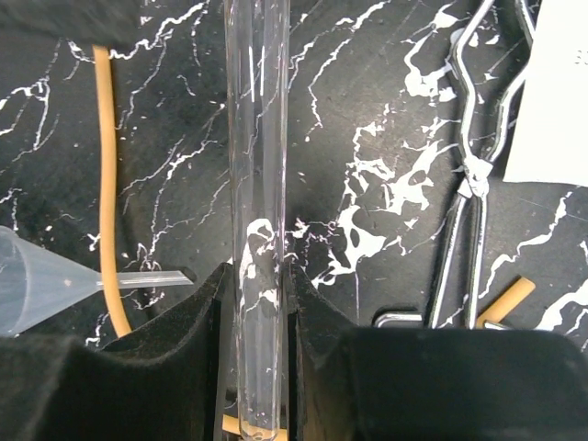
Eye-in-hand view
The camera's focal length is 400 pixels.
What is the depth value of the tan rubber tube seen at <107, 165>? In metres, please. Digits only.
0.210
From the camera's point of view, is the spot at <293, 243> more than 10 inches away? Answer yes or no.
no
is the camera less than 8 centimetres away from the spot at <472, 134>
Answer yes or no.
no
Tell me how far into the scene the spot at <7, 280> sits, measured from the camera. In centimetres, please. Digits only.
19.3
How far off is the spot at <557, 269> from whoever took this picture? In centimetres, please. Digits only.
19.8
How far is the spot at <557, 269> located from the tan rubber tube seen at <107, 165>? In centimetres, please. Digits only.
23.5
